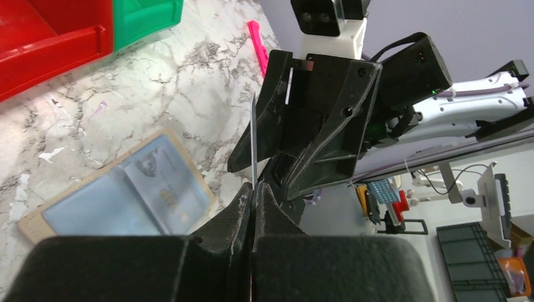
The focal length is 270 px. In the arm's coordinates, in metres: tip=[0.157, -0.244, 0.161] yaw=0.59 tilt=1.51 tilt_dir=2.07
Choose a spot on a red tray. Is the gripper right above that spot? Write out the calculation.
Red tray: at (45, 46)
Spot straight below the gripper: (107, 236)
Offset right in the image ≈ -0.100 m
Offset up in the image ≈ 0.092 m
Image right, in the arm's axes = (cos(yaw), sin(yaw)) = (cos(0.59), sin(0.59)) = (0.831, 0.556)
Image up, in the arm's axes = (-sin(yaw), cos(yaw)) = (-0.556, 0.831)
Move = offset right × image right + offset up × image up = -0.100 × (0.831, 0.556) + 0.092 × (-0.556, 0.831) = (-0.134, 0.021) m
Target = tip + move = (0.157, -0.244) + (-0.134, 0.021) = (0.023, -0.223) m
Length of the move = √((-0.134)² + 0.021²) = 0.136 m
Lined up (within 0.02 m)? 0.136 ≥ 0.02, so no
